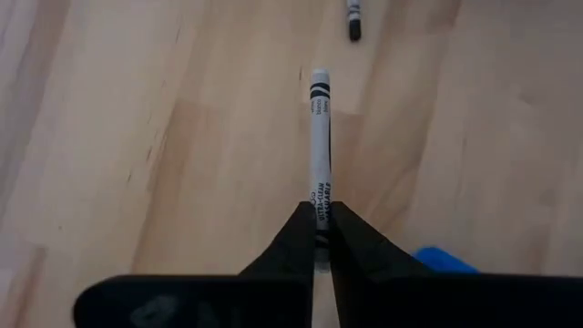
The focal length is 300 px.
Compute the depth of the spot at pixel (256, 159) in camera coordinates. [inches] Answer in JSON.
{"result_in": 8.5}
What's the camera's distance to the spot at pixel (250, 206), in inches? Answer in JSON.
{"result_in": 8.4}
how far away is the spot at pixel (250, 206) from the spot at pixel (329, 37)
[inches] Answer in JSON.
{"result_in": 5.4}
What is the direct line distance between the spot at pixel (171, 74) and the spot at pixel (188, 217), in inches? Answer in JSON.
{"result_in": 4.3}
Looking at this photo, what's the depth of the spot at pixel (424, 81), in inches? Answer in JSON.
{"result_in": 8.2}
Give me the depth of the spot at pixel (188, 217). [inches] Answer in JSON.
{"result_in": 8.6}
